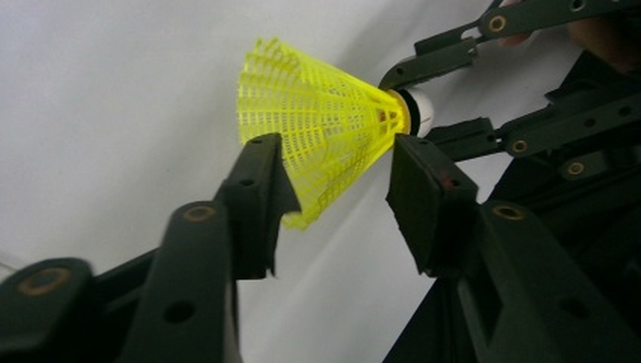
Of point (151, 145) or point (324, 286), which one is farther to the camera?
point (324, 286)

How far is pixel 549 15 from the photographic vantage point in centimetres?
10.6

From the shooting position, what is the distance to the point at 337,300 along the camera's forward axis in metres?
0.19

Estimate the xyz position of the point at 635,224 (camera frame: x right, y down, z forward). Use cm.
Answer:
(26.9, 3.7, 27.6)

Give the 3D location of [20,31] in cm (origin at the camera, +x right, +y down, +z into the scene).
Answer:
(-12.2, -6.1, 13.3)

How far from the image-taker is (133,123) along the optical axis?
148 millimetres

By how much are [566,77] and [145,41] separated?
0.803ft

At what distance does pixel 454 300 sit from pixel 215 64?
0.27m

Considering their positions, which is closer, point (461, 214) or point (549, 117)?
point (461, 214)

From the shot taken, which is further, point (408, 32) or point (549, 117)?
point (408, 32)

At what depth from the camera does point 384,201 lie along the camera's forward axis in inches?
7.32

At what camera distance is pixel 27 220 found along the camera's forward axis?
0.467 ft

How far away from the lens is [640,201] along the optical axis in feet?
0.92

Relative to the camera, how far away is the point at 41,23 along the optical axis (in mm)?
134

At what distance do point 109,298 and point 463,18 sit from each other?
0.20m

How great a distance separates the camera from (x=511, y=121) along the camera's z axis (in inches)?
5.25

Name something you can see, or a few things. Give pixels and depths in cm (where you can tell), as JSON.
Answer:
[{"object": "skirt", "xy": [325, 129]}, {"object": "cork", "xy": [419, 111], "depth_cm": 13.0}]

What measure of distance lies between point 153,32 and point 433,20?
142mm
